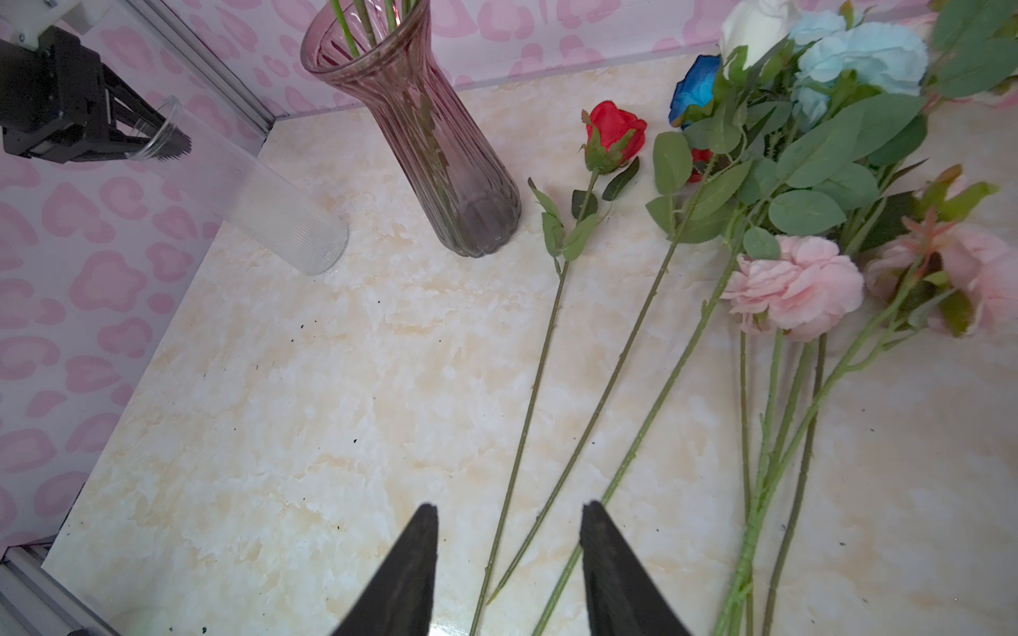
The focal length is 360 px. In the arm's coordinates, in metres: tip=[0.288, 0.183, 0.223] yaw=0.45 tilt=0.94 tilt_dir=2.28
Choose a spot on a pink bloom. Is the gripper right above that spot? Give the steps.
Pink bloom: at (807, 288)
Going straight down, the gripper lands at: (594, 502)
Error right in the image ≈ 0.156 m
Error up in the image ≈ 0.119 m
Image right, in the arm's axes = (cos(yaw), sin(yaw)) = (cos(0.45), sin(0.45)) = (0.900, 0.435)
Image up, in the arm's axes = (-sin(yaw), cos(yaw)) = (-0.435, 0.900)
Move = error right × image right + error up × image up = 0.156 × (0.900, 0.435) + 0.119 × (-0.435, 0.900) = (0.089, 0.175) m
Target = tip + move = (0.288, 0.183) + (0.089, 0.175) = (0.377, 0.358) m
Distance to move = √(0.089² + 0.175²) = 0.196 m
Lined up (within 0.02 m)? 0.196 ≥ 0.02, so no
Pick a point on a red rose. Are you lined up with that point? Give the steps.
Red rose: at (616, 122)
Going straight down, the gripper lands at: (594, 502)
Error right in the image ≈ 0.062 m
Error up in the image ≈ 0.314 m
Image right, in the arm's axes = (cos(yaw), sin(yaw)) = (cos(0.45), sin(0.45)) = (0.900, 0.435)
Image up, in the arm's axes = (-sin(yaw), cos(yaw)) = (-0.435, 0.900)
Move = error right × image right + error up × image up = 0.062 × (0.900, 0.435) + 0.314 × (-0.435, 0.900) = (-0.081, 0.310) m
Target = tip + move = (0.288, 0.183) + (-0.081, 0.310) = (0.207, 0.493) m
Distance to move = √((-0.081)² + 0.310²) = 0.320 m
Lined up (within 0.02 m)? 0.320 ≥ 0.02, so no
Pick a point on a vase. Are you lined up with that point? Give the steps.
Vase: at (461, 182)
Going straight down, the gripper lands at: (594, 502)
Error right in the image ≈ -0.077 m
Error up in the image ≈ 0.240 m
Image right, in the arm's axes = (cos(yaw), sin(yaw)) = (cos(0.45), sin(0.45)) = (0.900, 0.435)
Image up, in the arm's axes = (-sin(yaw), cos(yaw)) = (-0.435, 0.900)
Move = error right × image right + error up × image up = -0.077 × (0.900, 0.435) + 0.240 × (-0.435, 0.900) = (-0.174, 0.183) m
Target = tip + move = (0.288, 0.183) + (-0.174, 0.183) = (0.114, 0.366) m
Distance to move = √((-0.174)² + 0.183²) = 0.253 m
Lined up (within 0.02 m)? 0.253 ≥ 0.02, so no
